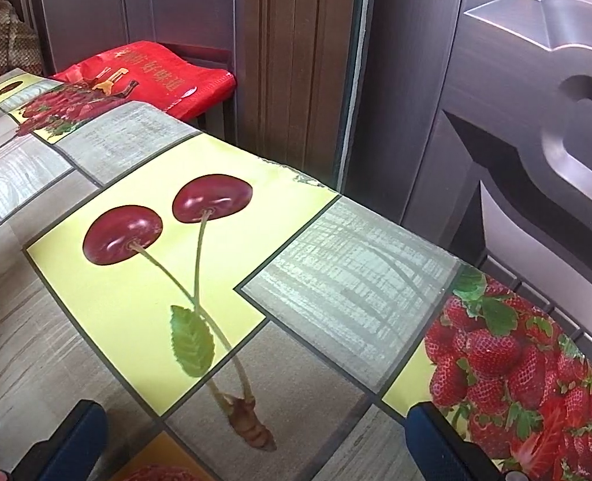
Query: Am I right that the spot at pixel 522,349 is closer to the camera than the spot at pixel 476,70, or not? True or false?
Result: true
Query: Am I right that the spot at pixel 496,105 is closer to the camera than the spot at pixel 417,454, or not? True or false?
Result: false
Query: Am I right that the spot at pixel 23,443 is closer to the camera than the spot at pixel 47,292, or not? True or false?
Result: true
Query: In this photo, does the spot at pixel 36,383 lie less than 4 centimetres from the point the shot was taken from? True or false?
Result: false
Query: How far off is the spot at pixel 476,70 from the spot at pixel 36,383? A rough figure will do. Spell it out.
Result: forty-two centimetres
